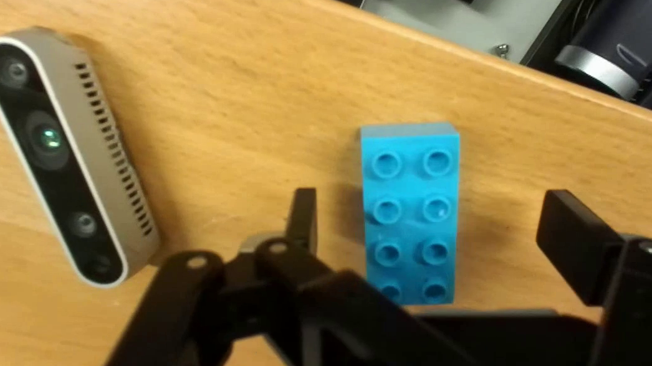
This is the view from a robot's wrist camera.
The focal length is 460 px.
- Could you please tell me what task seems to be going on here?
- Picking up or placing a toy brick
- Which has the lower depth value, point 573,259 or the small grey camera-like block at 66,156? Answer in a sentence.
- It looks like point 573,259 is nearer.
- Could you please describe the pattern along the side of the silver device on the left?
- A row of small dark slots
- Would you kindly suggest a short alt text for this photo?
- Robot gripper around a blue toy brick
